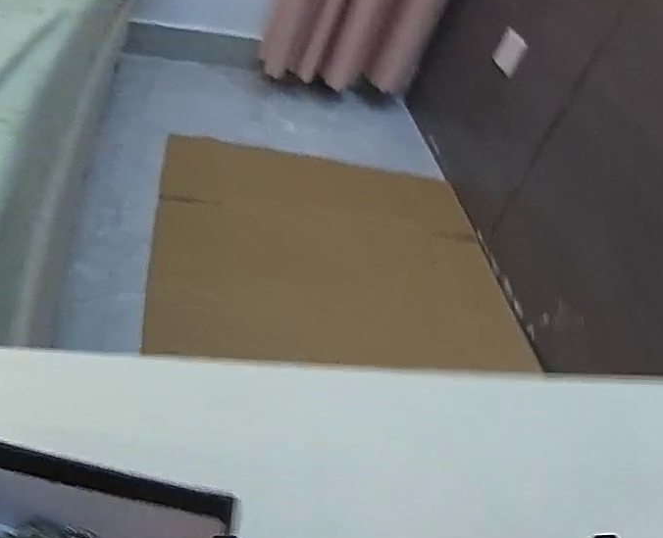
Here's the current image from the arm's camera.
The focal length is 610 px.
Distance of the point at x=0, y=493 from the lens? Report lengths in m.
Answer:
About 0.162m.
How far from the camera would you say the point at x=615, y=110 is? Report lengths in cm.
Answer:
About 90.8cm.
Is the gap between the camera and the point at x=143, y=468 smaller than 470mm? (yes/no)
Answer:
Yes.
